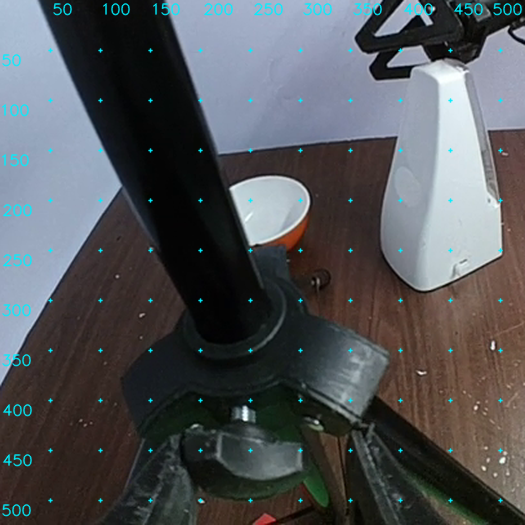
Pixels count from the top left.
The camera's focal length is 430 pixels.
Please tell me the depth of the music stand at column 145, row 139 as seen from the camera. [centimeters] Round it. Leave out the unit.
6
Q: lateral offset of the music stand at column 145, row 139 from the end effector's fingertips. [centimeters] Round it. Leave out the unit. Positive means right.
-2
